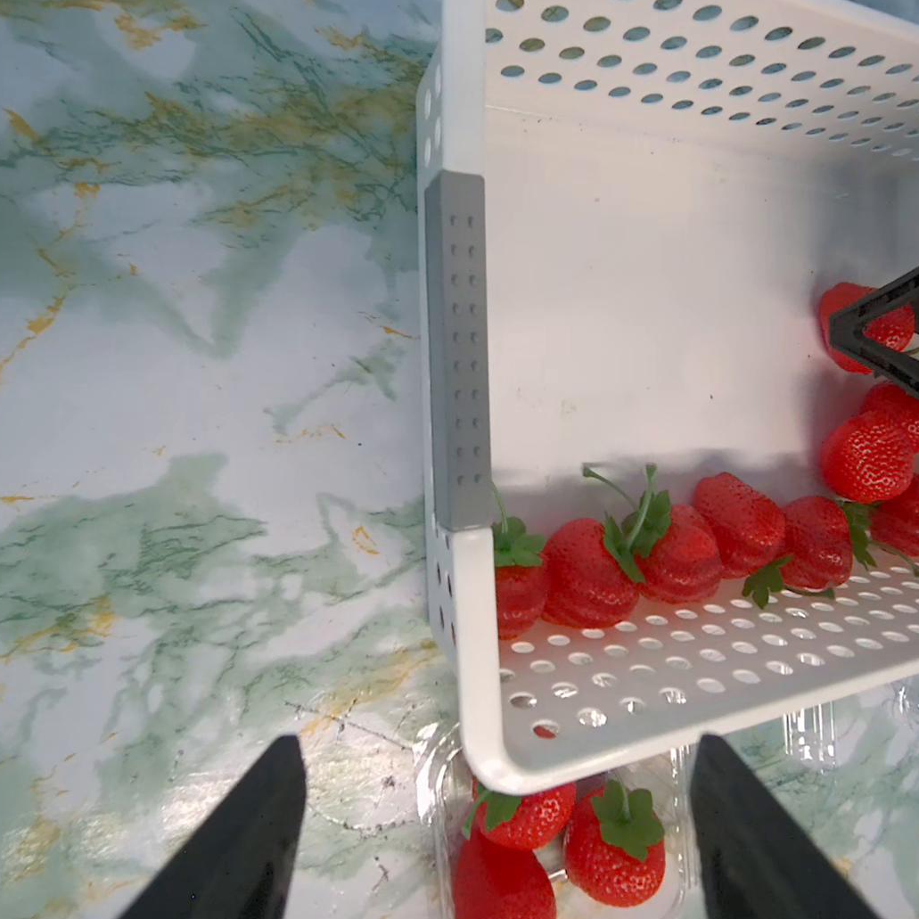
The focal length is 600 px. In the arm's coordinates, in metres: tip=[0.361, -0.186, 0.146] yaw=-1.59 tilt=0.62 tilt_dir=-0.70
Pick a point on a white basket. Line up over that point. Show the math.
White basket: at (621, 340)
Where the gripper would land: (333, 582)
Gap right in the picture ≈ 0.120 m
Gap up in the picture ≈ 0.087 m
Picture right, in the arm's axes = (cos(yaw), sin(yaw)) = (cos(-1.59), sin(-1.59)) = (-0.019, -1.000)
Picture up, in the arm's axes = (-sin(yaw), cos(yaw)) = (1.000, -0.019)
Move = gap right · picture right + gap up · picture up = 0.120 · (-0.019, -1.000) + 0.087 · (1.000, -0.019) = (0.085, -0.122) m
Goal = tip + move = (0.361, -0.186) + (0.085, -0.122) = (0.446, -0.308) m
Distance to move = √(0.085² + (-0.122)²) = 0.149 m
Lined up already (within 0.02 m)? 0.149 ≥ 0.02, so no
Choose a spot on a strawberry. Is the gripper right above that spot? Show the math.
Strawberry: at (615, 853)
Where the gripper would land: (333, 582)
Gap right in the picture ≈ 0.102 m
Gap up in the picture ≈ -0.102 m
Picture right, in the arm's axes = (cos(yaw), sin(yaw)) = (cos(-1.59), sin(-1.59)) = (-0.019, -1.000)
Picture up, in the arm's axes = (-sin(yaw), cos(yaw)) = (1.000, -0.019)
Move = gap right · picture right + gap up · picture up = 0.102 · (-0.019, -1.000) + (-0.102) · (1.000, -0.019) = (-0.104, -0.100) m
Goal = tip + move = (0.361, -0.186) + (-0.104, -0.100) = (0.257, -0.286) m
Distance to move = √((-0.104)² + (-0.100)²) = 0.144 m
Lined up (within 0.02 m)? 0.144 ≥ 0.02, so no
